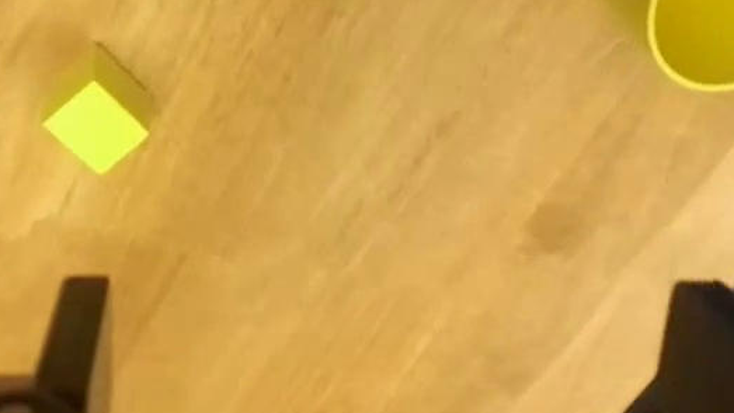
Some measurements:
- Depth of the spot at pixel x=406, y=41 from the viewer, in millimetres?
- 454 millimetres.
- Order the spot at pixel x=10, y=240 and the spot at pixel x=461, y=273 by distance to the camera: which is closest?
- The spot at pixel x=10, y=240.
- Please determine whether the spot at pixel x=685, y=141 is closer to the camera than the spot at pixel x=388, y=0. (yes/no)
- No.
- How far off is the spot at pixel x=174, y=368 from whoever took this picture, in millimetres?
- 518 millimetres.
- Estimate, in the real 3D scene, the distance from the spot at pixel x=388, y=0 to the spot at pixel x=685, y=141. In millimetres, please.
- 181 millimetres.
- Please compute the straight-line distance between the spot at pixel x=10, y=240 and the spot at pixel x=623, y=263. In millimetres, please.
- 318 millimetres.
